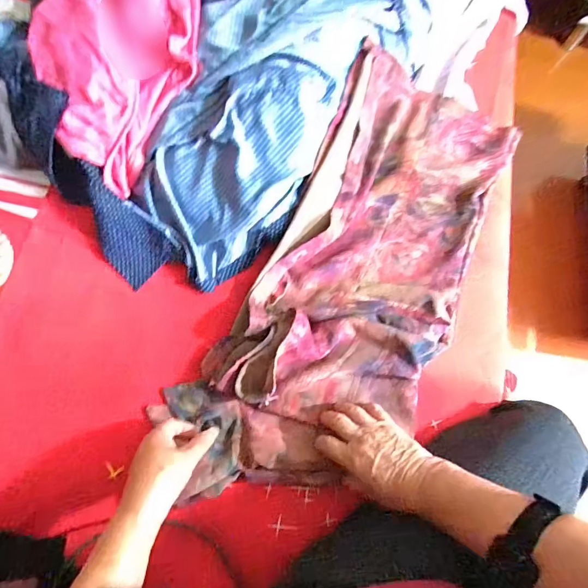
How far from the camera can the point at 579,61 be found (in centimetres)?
126.6

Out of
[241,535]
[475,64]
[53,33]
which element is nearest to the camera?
[241,535]

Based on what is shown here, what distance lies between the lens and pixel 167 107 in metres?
0.563

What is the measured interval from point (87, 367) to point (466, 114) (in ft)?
2.302

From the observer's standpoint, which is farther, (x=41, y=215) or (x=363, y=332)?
(x=41, y=215)

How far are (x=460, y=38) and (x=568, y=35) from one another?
949 millimetres

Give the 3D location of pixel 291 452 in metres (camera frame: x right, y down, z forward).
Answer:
(-0.004, 0.209, 0.516)

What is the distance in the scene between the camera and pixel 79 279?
0.565 metres

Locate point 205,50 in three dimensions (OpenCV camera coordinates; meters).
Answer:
(-0.131, -0.361, 0.580)

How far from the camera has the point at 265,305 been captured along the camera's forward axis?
54.4 cm

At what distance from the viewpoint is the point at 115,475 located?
1.603 feet

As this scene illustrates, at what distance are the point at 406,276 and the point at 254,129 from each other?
11.88 inches

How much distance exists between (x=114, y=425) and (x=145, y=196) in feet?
1.054

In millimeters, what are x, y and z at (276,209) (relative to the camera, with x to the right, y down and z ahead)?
(-25, -119, 554)

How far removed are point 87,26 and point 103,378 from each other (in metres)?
0.482

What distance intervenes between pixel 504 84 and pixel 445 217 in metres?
0.294

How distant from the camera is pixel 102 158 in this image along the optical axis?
0.548 m

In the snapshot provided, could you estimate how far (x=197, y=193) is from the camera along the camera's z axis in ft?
1.818

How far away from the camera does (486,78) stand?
681mm

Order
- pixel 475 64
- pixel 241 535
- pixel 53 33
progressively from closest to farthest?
pixel 241 535
pixel 53 33
pixel 475 64

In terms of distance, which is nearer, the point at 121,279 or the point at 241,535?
the point at 241,535

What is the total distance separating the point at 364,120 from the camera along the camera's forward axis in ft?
1.965

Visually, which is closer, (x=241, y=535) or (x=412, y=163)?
(x=241, y=535)
